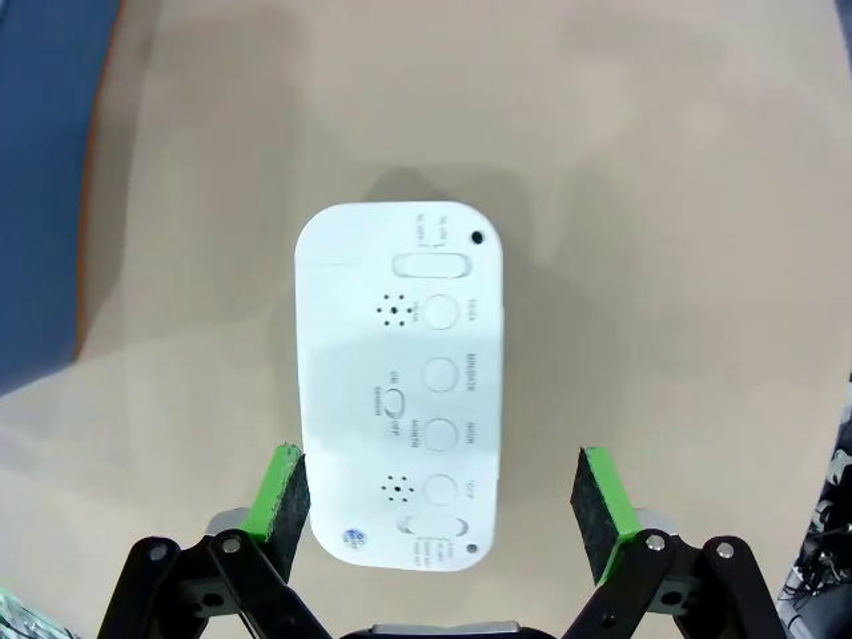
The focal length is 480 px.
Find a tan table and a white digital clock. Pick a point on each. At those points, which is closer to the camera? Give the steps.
Tan table: at (692, 200), depth ≈ 18.5 cm
White digital clock: at (400, 385), depth ≈ 16.1 cm
Depths: 16.1 < 18.5
Answer: white digital clock
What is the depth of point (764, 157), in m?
0.178
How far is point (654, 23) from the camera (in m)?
0.175
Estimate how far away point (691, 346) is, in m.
0.194
